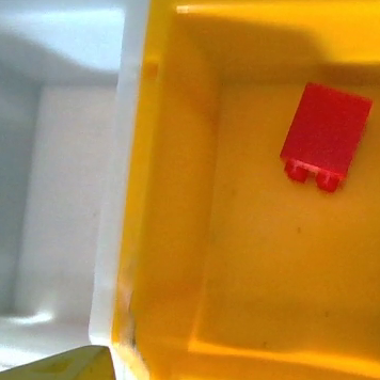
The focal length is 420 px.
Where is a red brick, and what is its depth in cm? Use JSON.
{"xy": [326, 135], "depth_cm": 19.1}
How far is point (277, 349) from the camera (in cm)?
21.7
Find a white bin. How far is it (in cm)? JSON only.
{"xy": [11, 25], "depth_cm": 19.3}
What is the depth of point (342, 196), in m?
0.218
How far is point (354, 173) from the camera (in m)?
0.217
